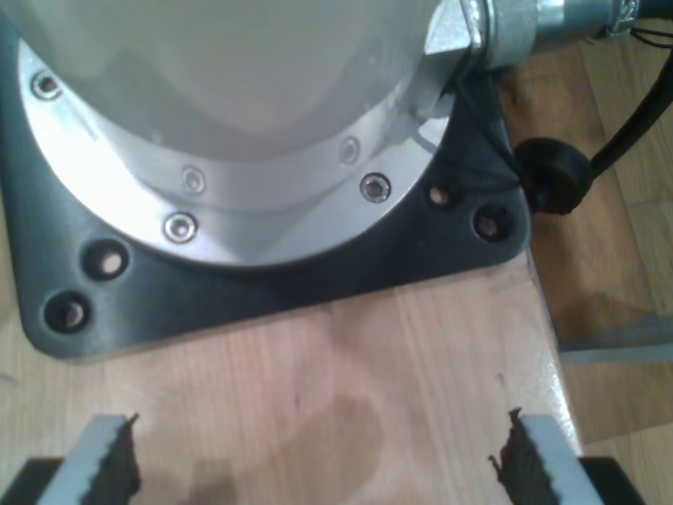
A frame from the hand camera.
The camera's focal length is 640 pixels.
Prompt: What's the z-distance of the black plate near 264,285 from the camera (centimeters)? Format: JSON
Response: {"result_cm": 16.7}

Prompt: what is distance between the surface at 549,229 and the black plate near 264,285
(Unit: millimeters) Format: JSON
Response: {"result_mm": 921}

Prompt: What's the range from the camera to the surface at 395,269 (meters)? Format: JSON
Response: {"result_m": 0.191}

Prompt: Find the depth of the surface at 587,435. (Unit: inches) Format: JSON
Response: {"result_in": 37.7}

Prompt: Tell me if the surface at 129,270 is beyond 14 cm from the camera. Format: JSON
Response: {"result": true}

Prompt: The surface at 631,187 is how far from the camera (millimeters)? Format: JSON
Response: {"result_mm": 1036}

